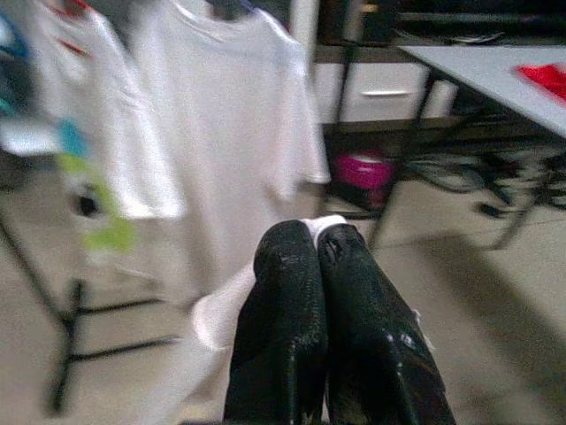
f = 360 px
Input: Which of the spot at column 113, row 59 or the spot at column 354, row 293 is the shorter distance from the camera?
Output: The spot at column 354, row 293
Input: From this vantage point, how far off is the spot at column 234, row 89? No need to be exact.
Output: 616mm
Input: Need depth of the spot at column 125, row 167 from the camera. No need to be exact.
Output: 577mm
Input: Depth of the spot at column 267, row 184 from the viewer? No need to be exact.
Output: 668mm
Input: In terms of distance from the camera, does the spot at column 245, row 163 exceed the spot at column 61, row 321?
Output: No
